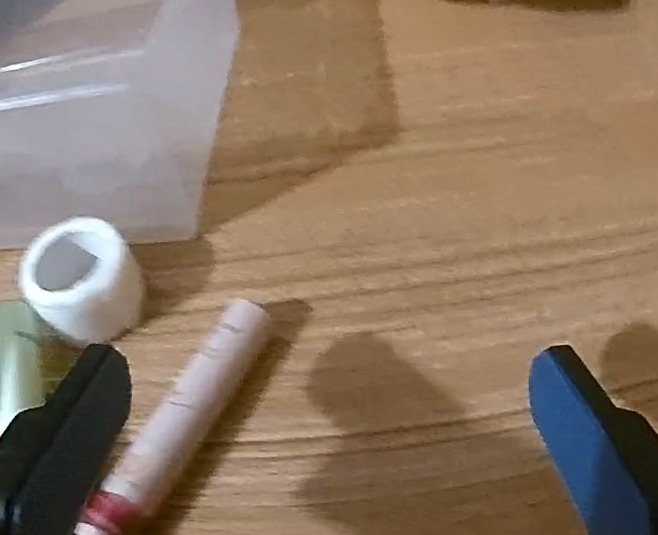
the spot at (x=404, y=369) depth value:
16.5 cm
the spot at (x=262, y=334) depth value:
16.5 cm
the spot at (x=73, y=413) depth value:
8.3 cm
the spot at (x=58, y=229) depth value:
18.0 cm
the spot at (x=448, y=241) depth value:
19.1 cm
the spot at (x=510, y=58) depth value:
25.3 cm
